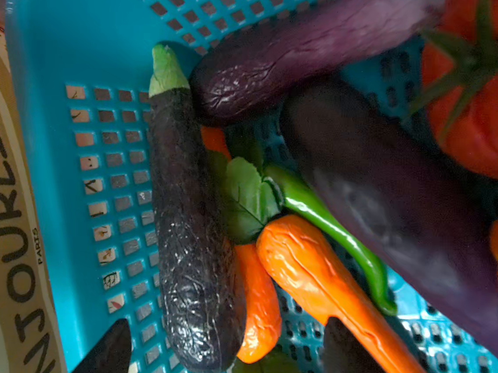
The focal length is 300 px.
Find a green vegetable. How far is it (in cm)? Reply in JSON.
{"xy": [296, 195], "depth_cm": 16.2}
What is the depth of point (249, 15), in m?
0.16
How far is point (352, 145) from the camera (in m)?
0.13
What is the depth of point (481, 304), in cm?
11.5
